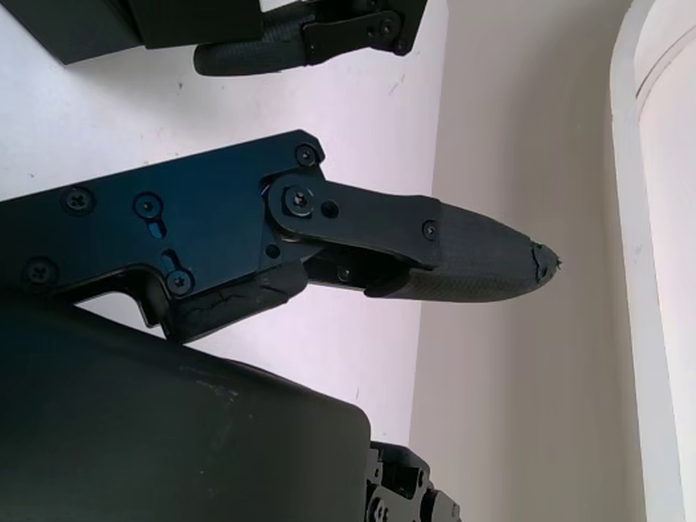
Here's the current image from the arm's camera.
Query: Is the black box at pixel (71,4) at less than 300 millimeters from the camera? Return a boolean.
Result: true
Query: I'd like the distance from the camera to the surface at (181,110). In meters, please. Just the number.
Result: 0.238
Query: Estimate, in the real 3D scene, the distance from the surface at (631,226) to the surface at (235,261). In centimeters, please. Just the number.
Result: 66.8
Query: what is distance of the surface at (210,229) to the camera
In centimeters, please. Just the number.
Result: 8.0
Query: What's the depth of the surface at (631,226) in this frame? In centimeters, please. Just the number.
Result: 64.1
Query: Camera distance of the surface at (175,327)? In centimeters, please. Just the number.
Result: 8.0
